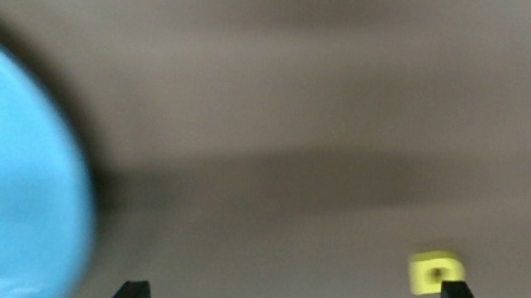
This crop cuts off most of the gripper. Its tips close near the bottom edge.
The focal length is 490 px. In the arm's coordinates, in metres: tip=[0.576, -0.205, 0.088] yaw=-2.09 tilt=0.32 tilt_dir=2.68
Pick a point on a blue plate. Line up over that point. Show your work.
Blue plate: pixel (4, 179)
Spot straight below the gripper: (303, 152)
Gap right in the image ≈ -0.151 m
Gap up in the image ≈ -0.007 m
Image right, in the arm's axes = (cos(yaw), sin(yaw)) = (cos(-2.09), sin(-2.09)) = (-0.496, -0.868)
Image up, in the arm's axes = (-sin(yaw), cos(yaw)) = (0.868, -0.496)
Move = gap right × image right + gap up × image up = -0.151 × (-0.496, -0.868) + (-0.007) × (0.868, -0.496) = (0.069, 0.135) m
Goal = tip + move = (0.576, -0.205) + (0.069, 0.135) = (0.645, -0.070) m
Distance to move = √(0.069² + 0.135²) = 0.152 m
Already lined up (within 0.02 m)? 0.152 ≥ 0.02, so no
